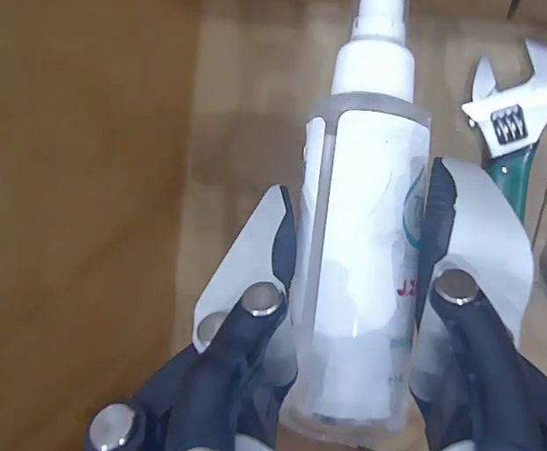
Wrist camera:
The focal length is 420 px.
Q: Given the adjustable wrench at (512, 116) and the spray bottle at (373, 126), return the one closer to the camera.
A: The spray bottle
Q: Given the spot at (510, 172) and the spot at (388, 135), return the one closer to the camera.
A: The spot at (388, 135)
Q: Given the spot at (266, 120) and the spot at (274, 263), return the one closer to the camera.
A: The spot at (274, 263)
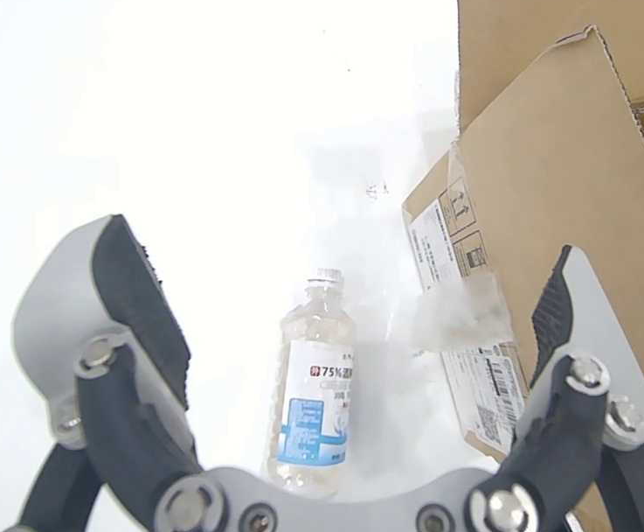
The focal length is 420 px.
Q: Given the spot at (329, 479) and the white bench at (157, 113), return the one closer to the camera.
A: The spot at (329, 479)
Q: Given the spot at (381, 200) and the spot at (640, 296), return the one closer to the camera.
A: The spot at (640, 296)
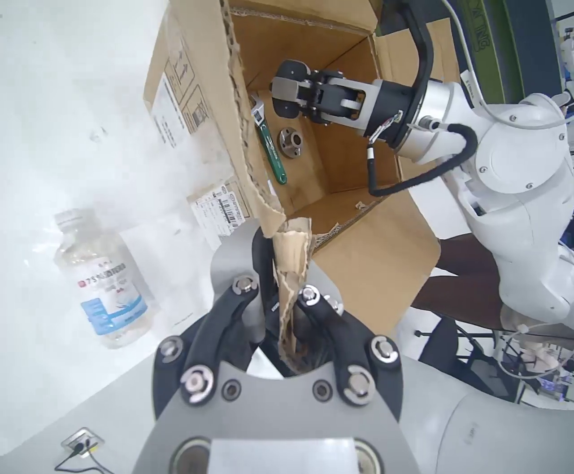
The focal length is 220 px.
Q: Given the spot at (98, 100) and the spot at (321, 384), return the one closer to the camera.
A: The spot at (321, 384)
Q: Given the spot at (49, 217) and the spot at (251, 250), return the one closer to the camera.
A: The spot at (251, 250)
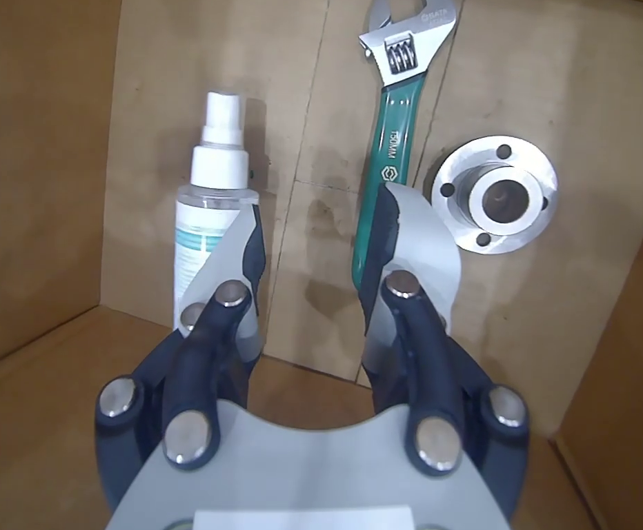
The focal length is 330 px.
Q: Given the spot at (53, 351) and the spot at (514, 193), return the one closer to the camera.
A: The spot at (514, 193)
Q: Given the spot at (185, 28) and the spot at (240, 506), return the one closer to the camera.
A: The spot at (240, 506)
